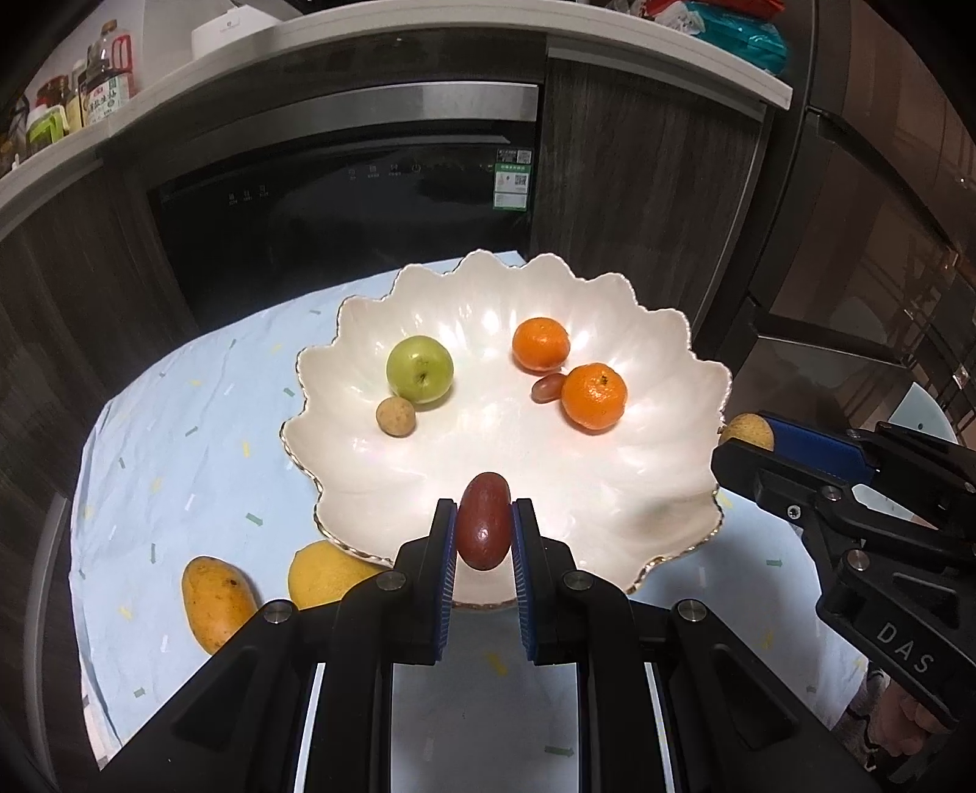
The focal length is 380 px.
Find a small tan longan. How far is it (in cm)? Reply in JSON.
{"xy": [397, 416], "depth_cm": 24.4}
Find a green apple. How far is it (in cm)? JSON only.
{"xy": [420, 369], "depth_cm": 24.9}
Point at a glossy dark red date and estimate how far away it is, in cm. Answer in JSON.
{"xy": [484, 527], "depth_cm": 10.8}
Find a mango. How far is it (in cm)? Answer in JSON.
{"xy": [215, 600], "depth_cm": 14.9}
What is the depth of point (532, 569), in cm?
8.4
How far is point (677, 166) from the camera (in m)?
0.370
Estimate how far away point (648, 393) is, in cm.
27.1
